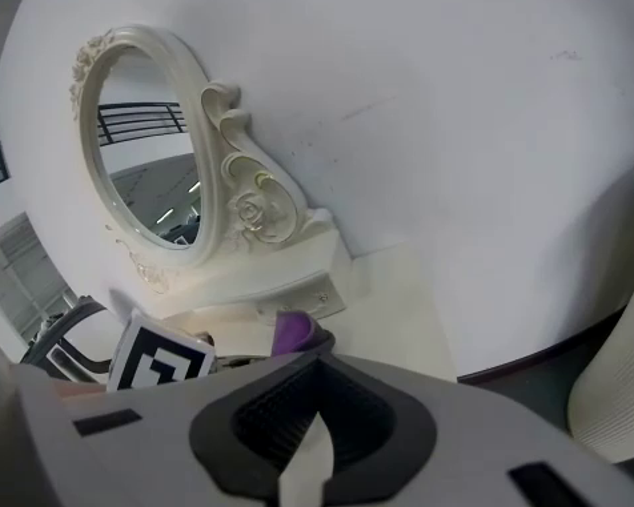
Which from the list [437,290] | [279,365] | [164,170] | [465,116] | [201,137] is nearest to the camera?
[279,365]

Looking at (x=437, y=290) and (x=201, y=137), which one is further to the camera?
(x=437, y=290)

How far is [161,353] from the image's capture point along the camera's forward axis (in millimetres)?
107

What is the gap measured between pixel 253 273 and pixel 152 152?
13.685ft

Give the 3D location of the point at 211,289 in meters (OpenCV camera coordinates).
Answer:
(-0.239, 0.081, 0.422)

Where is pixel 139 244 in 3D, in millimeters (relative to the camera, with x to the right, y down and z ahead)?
(-535, -29, 493)

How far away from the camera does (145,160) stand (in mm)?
2667

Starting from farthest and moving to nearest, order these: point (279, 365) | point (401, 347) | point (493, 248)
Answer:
point (493, 248) → point (401, 347) → point (279, 365)

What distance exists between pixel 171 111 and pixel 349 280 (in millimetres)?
5373

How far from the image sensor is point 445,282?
409 mm

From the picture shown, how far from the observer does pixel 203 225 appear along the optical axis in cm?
40.1

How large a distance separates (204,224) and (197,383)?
39.8 cm

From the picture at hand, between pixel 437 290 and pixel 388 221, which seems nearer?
pixel 388 221

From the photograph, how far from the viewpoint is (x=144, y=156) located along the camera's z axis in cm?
266.5

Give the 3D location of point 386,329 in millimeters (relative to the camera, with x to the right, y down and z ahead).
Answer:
(91, 99, 246)

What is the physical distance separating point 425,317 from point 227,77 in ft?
1.659

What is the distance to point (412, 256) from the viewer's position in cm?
34.6

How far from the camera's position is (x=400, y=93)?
0.256 m

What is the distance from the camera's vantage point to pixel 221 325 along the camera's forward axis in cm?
45.1

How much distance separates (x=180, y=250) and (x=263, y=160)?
0.358 m

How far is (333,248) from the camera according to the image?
0.310m

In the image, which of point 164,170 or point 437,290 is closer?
point 437,290

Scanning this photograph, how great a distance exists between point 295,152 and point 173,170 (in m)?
4.510
